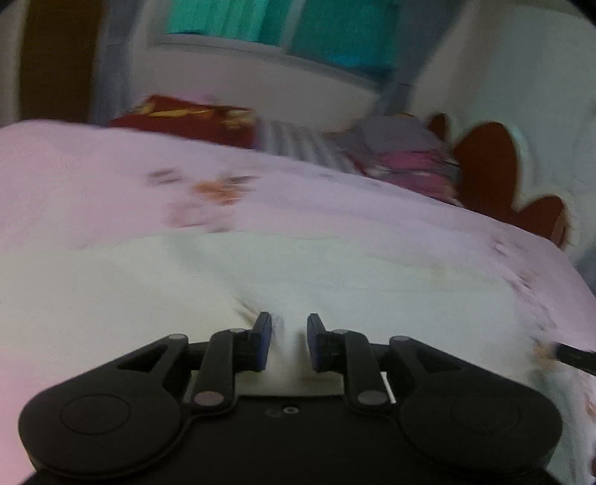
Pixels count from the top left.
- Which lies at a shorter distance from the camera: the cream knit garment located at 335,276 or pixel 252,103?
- The cream knit garment located at 335,276
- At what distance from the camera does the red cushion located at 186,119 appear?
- 95 cm
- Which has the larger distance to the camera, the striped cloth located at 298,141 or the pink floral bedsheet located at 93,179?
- The striped cloth
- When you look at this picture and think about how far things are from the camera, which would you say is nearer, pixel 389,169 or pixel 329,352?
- Pixel 329,352
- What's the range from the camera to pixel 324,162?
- 124 cm
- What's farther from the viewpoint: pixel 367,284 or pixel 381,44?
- Pixel 381,44
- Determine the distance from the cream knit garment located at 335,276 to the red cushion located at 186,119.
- 99 cm
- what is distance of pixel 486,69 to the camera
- 114 cm
